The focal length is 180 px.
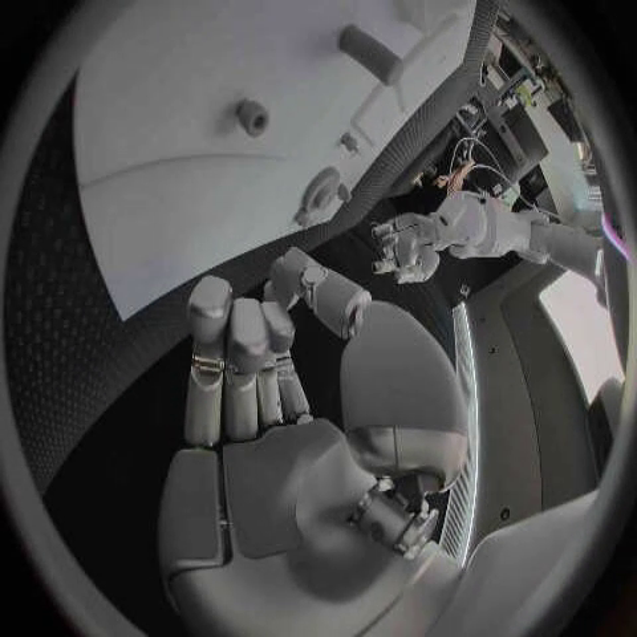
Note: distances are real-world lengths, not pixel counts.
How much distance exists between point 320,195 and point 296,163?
0.216 ft

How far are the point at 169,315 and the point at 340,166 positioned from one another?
0.27 meters

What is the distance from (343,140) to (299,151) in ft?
0.22

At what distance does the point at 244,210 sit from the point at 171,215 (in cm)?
7.2

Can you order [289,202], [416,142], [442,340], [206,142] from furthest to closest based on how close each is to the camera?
[442,340], [416,142], [289,202], [206,142]

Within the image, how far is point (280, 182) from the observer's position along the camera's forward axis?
15.5cm

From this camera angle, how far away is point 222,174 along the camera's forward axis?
0.10m

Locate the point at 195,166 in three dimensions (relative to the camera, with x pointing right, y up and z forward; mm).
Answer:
(-68, 71, 76)

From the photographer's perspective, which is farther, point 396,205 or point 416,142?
point 396,205

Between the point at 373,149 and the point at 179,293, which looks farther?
the point at 373,149

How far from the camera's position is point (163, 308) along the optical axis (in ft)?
0.49

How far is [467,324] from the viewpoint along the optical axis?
6.792 ft

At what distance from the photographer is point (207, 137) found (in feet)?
0.20

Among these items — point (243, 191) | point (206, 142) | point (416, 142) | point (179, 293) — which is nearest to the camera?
point (206, 142)

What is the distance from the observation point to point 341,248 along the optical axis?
1274 mm

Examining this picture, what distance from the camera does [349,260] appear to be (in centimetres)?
127.2

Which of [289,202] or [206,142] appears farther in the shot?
[289,202]

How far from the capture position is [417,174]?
1.20 meters

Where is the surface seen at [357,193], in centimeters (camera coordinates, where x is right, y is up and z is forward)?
(10.9, 24.5, 39.0)

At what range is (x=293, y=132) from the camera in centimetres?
10.6

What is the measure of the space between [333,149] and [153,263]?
19.9 centimetres

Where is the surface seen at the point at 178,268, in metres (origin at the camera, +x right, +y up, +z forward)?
(-0.117, 0.035, 0.128)

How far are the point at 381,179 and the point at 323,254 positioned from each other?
69.1 centimetres
